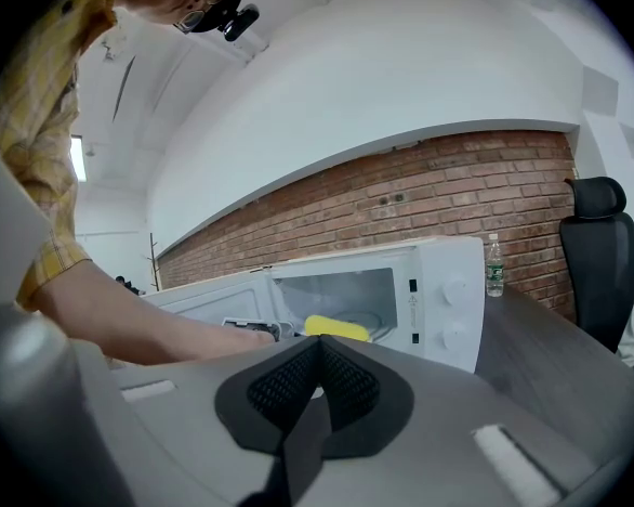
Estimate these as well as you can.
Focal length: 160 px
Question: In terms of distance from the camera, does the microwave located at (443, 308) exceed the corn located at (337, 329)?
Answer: No

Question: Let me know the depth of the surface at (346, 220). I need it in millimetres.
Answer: 785 mm

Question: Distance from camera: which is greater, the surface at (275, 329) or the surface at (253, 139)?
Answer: The surface at (253, 139)

